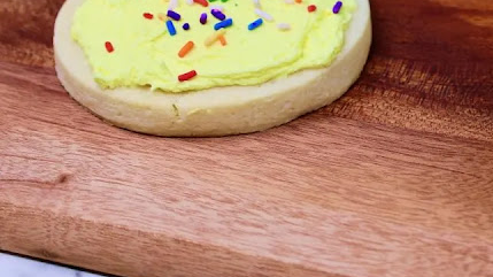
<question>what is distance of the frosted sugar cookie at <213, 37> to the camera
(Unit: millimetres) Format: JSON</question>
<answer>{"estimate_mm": 314}</answer>
